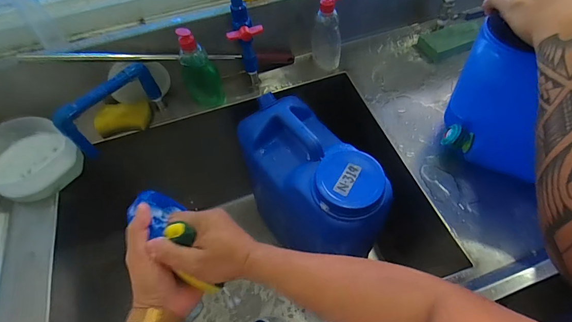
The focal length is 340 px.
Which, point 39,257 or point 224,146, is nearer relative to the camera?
point 39,257

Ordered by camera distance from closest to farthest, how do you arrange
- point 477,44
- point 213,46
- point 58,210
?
point 477,44
point 58,210
point 213,46

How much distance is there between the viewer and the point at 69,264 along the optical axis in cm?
58.3

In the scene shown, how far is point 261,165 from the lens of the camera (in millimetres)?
663

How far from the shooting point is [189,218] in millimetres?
394

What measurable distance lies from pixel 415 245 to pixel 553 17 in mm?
538

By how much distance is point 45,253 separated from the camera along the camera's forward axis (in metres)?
0.559

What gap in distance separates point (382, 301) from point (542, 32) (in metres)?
0.337

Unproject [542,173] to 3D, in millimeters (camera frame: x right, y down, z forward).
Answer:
(249, 12, 315)

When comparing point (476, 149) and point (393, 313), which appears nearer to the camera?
point (393, 313)

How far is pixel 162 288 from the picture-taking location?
0.379m

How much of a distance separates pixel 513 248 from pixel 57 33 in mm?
864

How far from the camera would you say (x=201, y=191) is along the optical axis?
92.5cm

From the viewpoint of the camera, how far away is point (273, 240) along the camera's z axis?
938mm

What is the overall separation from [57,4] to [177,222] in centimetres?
52.7

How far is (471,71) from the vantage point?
1.577 feet

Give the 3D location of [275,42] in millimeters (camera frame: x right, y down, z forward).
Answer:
(-22, -254, 716)

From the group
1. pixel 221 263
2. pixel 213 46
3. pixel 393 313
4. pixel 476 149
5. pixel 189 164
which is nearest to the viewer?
pixel 393 313

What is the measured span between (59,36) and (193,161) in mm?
385

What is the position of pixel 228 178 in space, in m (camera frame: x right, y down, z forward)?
(-0.157, 0.047, 0.940)

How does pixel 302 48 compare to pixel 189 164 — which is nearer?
pixel 302 48

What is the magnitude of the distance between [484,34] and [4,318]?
2.589ft

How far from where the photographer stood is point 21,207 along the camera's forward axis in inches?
24.29
